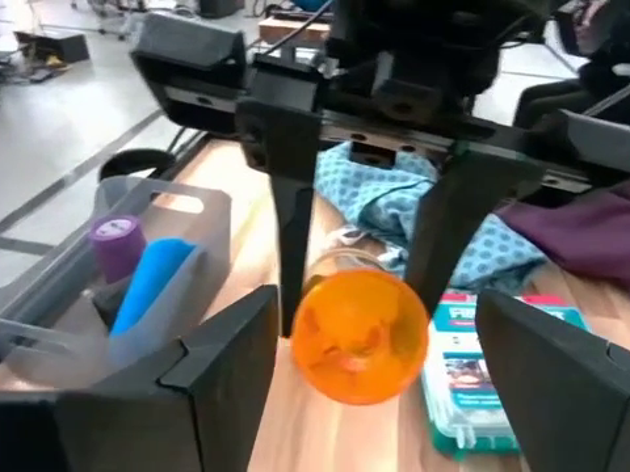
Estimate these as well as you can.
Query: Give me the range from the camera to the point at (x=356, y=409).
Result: ~325 millimeters
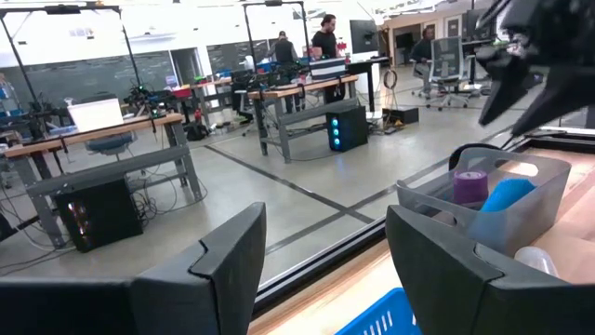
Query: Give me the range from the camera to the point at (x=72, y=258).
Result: ~2203 millimeters
